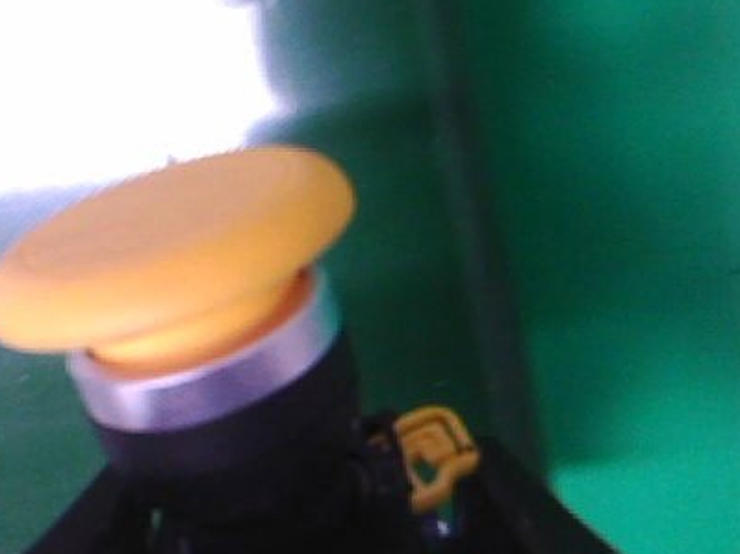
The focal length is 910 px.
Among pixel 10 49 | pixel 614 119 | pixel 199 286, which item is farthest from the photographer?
pixel 614 119

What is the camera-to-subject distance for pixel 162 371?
86 mm

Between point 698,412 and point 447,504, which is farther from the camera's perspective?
point 698,412

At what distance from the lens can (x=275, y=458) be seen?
3.51 inches

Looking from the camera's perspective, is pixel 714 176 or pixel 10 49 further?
pixel 714 176

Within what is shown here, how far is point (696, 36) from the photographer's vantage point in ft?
0.798

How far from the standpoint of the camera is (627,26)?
9.55 inches

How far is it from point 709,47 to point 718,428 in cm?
10.4

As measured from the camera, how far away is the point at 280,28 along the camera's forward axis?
0.178m

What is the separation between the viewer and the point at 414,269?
18.9 centimetres

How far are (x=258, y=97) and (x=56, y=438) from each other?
0.086m

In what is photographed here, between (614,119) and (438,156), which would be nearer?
(438,156)

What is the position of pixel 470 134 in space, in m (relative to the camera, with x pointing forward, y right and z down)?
(0.185, 0.020, -0.029)

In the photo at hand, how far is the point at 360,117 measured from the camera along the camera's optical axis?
18.2 centimetres

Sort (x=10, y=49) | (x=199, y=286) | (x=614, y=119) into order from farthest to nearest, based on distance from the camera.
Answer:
(x=614, y=119) > (x=10, y=49) > (x=199, y=286)

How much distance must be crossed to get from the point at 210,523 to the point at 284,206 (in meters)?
0.033

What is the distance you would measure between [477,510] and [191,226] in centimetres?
4.2

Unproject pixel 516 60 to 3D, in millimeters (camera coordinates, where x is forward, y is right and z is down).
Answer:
(244, 38, -57)

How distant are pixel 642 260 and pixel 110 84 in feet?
0.492

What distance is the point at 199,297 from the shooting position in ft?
0.274

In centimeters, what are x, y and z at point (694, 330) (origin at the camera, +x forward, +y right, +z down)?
(25.9, 8.8, 1.5)

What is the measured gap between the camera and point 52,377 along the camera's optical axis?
19.3cm
